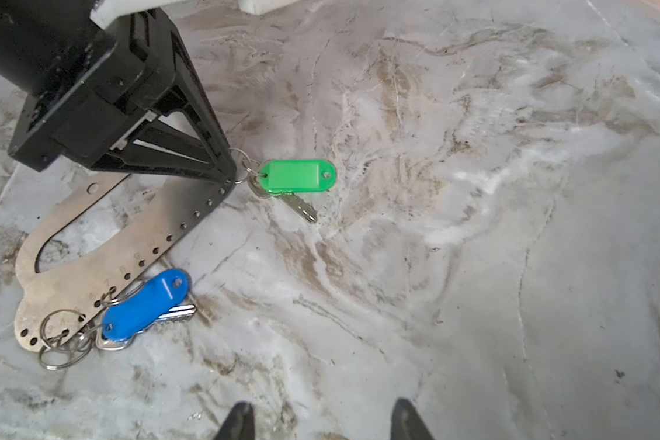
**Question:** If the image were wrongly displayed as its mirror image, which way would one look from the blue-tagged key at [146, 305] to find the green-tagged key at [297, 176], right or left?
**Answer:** left

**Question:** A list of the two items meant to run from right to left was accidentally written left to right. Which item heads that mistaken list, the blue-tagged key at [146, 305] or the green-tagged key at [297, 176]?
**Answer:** the blue-tagged key

